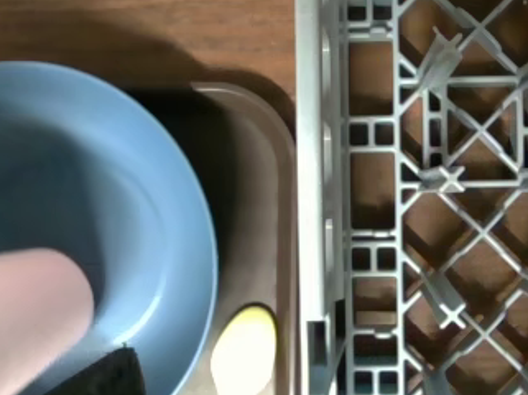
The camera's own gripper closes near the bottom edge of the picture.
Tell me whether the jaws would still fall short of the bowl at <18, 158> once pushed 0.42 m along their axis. no
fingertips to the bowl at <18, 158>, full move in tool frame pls The gripper should go 186 mm to the left, 34 mm down and 208 mm forward.
